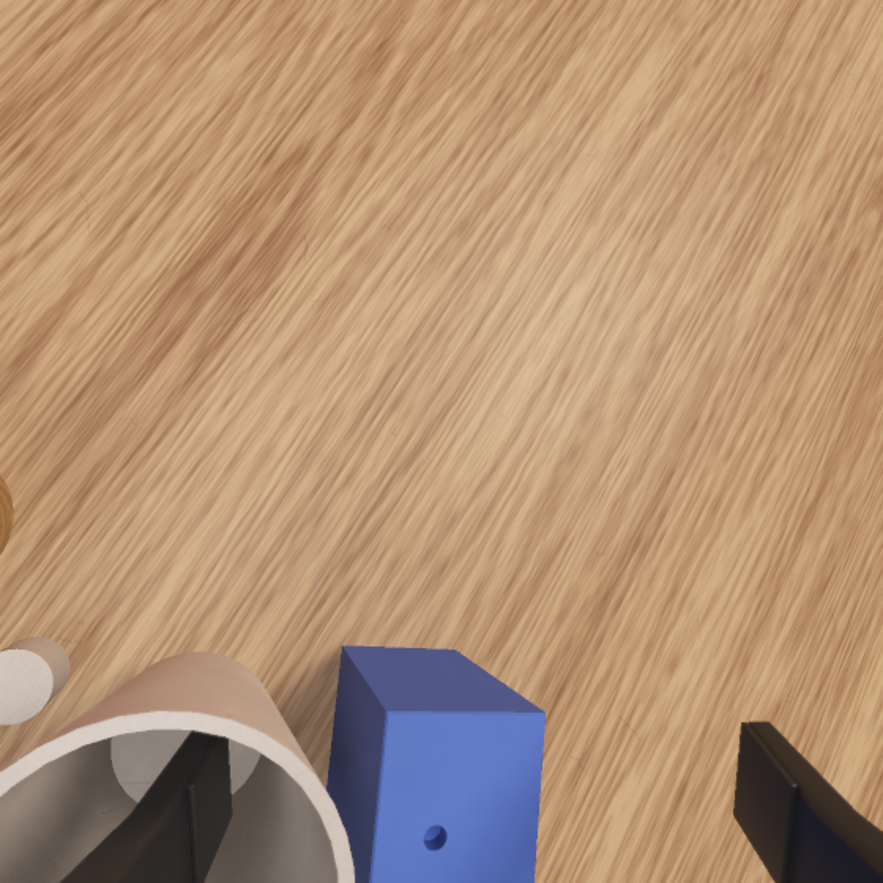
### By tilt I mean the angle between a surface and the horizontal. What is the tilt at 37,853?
84 deg

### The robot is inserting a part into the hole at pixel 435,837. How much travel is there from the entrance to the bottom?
0.5 centimeters

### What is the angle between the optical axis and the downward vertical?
18 deg

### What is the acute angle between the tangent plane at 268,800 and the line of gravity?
6 deg

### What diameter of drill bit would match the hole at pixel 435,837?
0.6 centimeters

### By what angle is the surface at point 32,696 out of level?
0 deg

